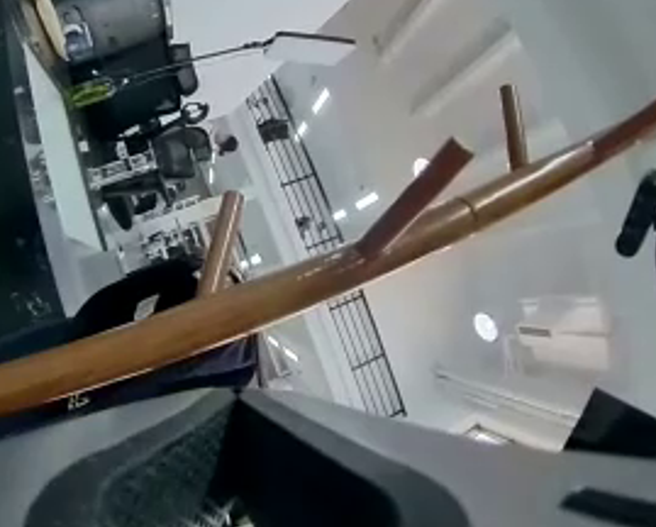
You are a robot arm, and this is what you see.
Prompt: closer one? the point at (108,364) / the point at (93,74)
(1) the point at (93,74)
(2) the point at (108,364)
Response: 2

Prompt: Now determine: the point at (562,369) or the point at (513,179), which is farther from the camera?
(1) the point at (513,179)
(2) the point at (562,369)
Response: 2

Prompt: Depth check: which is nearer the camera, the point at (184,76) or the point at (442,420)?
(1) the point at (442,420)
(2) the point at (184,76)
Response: 2

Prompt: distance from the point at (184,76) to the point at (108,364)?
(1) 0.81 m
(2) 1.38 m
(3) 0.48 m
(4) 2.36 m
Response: 4

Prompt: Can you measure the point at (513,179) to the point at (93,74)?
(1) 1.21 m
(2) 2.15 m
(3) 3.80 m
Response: 2

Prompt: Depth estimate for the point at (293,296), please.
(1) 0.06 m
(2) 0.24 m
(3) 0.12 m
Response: 2

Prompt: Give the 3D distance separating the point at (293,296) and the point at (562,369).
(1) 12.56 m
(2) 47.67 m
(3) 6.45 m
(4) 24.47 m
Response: 3

